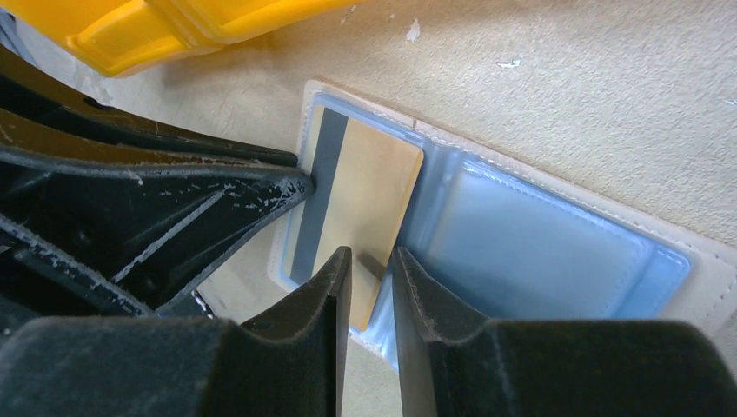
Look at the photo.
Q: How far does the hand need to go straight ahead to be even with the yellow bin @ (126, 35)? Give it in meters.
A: 0.097 meters
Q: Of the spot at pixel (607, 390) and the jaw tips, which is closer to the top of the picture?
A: The jaw tips
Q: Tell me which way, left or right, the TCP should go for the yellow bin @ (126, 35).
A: Left
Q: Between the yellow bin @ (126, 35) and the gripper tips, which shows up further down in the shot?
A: The gripper tips
